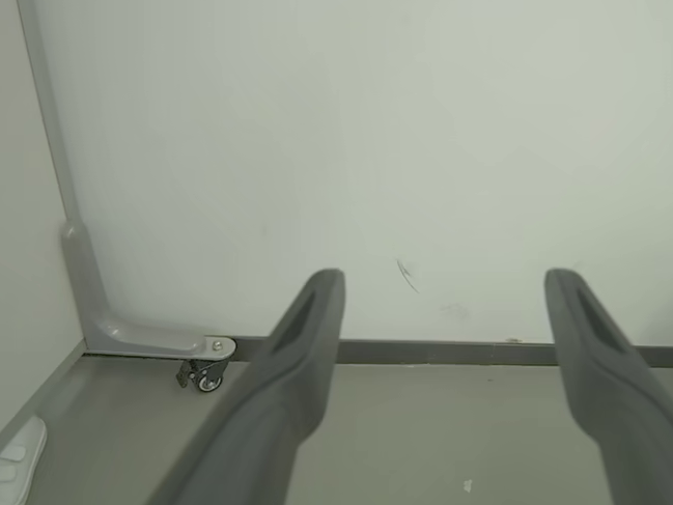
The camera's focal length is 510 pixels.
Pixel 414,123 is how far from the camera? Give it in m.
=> approx. 0.628 m
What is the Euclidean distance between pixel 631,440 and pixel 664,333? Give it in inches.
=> approx. 33.6 in
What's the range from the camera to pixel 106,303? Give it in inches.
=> approx. 30.4 in
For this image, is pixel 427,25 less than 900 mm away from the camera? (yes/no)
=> yes
